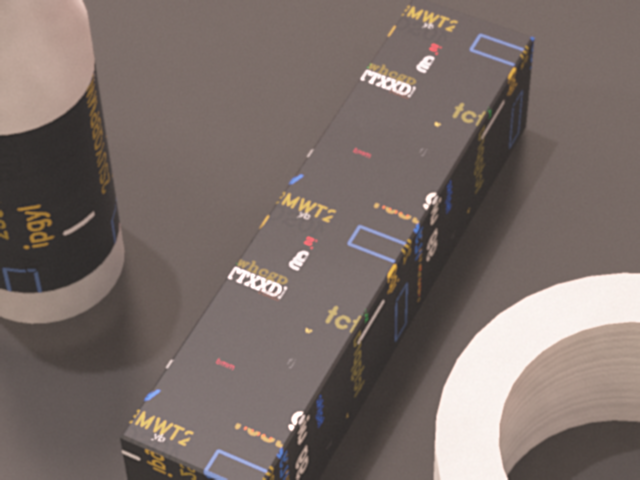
Estimate depth: point column 399, row 323. Report lengths in centimetres. Write numbers in words.
fifty-nine centimetres

If you stretched a string from point column 134, row 421 straight to point column 283, row 204, how long would it be (centimetres)? Write numbers in words.
eight centimetres

distance from camera to point column 30, row 268 (centimetres)? Write numbers in words.
fifty-eight centimetres

From the camera, how far is point column 611, row 376 (centimetres)? Write numbers in words.
fifty-six centimetres

Looking at this photo, what's the depth of point column 300, row 321 (centimetres)? Write numbers in words.
fifty-five centimetres

Distance of point column 283, row 204 from the lens (centimetres)? Write numbers in words.
fifty-seven centimetres

